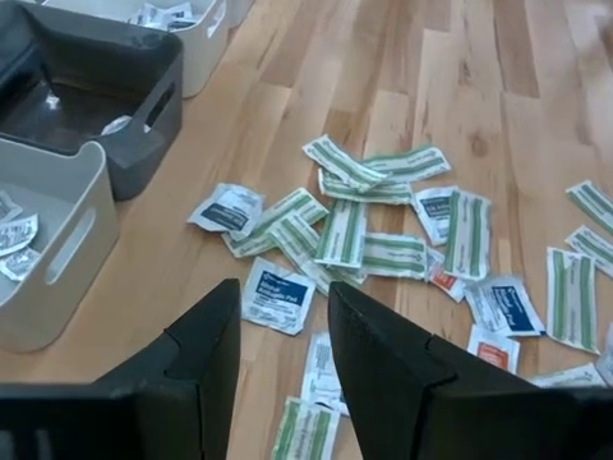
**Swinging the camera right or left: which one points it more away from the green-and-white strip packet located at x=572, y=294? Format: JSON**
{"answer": "left"}

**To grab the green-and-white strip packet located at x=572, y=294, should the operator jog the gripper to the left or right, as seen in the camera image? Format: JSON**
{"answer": "right"}

